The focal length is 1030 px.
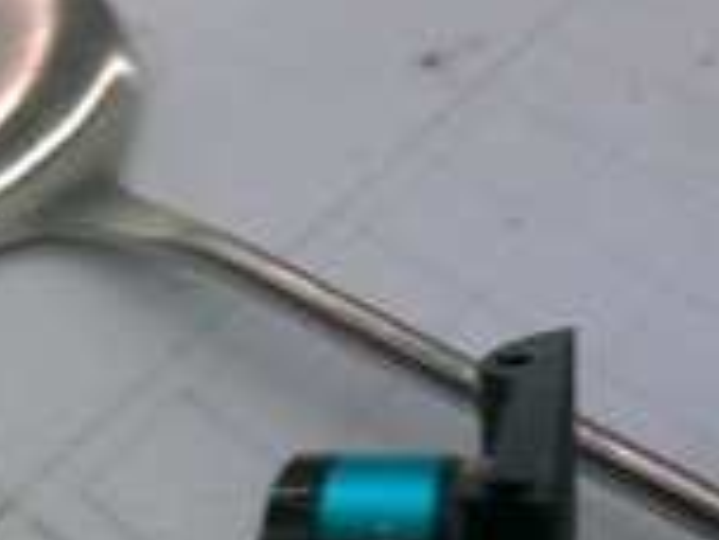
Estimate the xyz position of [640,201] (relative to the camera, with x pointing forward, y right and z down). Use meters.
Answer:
(0.173, 0.048, -0.012)

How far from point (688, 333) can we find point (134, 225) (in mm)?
91

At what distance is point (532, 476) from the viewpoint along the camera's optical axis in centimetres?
7.5

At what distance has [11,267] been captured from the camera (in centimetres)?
18.5

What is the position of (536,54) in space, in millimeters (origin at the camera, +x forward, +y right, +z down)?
(200, 35, -42)

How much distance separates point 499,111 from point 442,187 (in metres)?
0.021

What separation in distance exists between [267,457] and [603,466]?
0.164 feet

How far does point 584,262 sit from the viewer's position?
166 millimetres

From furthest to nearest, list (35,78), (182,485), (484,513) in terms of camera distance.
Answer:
(35,78), (182,485), (484,513)

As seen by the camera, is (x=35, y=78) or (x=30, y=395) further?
(x=35, y=78)

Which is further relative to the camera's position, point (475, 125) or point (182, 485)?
point (475, 125)

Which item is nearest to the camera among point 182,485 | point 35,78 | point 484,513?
point 484,513

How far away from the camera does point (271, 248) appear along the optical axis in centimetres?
17.9

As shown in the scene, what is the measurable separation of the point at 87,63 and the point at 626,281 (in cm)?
10.3

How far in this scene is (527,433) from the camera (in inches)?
3.23

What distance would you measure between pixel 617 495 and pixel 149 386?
0.073 metres

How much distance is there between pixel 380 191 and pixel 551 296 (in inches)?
1.47

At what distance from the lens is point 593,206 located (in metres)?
0.174

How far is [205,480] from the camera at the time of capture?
15.3 cm

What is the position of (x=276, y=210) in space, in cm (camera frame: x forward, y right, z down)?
(18.4, -1.3, -1.0)

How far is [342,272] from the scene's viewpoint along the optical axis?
6.83 inches

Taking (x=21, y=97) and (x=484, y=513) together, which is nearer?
(x=484, y=513)

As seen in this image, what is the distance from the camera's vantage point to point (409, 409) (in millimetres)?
154
